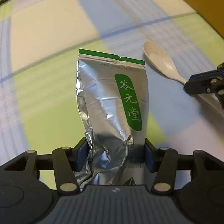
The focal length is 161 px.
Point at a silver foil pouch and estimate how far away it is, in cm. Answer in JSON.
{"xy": [112, 98], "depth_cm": 13.7}
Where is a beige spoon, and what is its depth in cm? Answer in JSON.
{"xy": [158, 61], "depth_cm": 22.0}
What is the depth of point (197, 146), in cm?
17.4
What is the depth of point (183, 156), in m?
0.091
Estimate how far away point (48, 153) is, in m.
0.165
